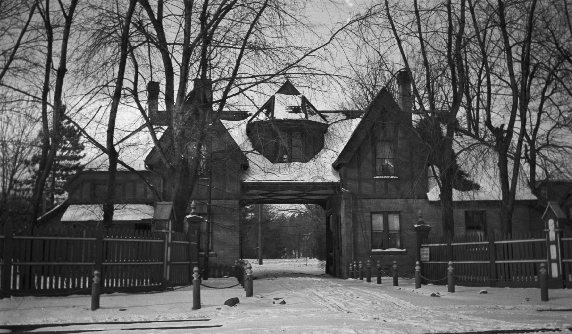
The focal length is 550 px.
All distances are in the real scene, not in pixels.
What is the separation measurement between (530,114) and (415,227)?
6399 millimetres

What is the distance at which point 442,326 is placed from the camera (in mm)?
9805

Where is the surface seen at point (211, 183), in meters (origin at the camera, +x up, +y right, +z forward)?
(-0.83, -3.67, 27.22)

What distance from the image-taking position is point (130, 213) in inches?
1156

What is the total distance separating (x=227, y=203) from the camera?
28.5 metres

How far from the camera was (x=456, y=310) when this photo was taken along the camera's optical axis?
12.2m

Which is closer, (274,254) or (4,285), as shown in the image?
(4,285)

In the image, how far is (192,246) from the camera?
1897cm

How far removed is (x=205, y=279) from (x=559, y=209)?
13.9 meters

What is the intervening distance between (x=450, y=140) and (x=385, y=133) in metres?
7.91

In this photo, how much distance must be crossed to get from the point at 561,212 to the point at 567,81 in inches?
258

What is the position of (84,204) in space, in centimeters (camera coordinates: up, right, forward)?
(-201, -1087, 2992)

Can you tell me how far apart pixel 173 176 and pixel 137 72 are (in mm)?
3565

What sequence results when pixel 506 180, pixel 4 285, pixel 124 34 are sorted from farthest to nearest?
pixel 506 180, pixel 124 34, pixel 4 285

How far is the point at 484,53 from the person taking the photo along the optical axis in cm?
1808

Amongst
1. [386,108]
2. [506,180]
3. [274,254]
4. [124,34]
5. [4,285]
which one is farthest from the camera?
[274,254]

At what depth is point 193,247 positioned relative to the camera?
19172 millimetres

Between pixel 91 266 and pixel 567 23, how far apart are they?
16.9m

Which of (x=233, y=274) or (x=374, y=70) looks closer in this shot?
(x=374, y=70)

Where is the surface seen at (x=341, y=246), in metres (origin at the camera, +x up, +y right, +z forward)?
(-4.19, 2.92, 29.30)

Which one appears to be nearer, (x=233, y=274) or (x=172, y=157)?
(x=172, y=157)

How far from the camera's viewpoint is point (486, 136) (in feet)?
64.0

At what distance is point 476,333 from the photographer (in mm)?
9023
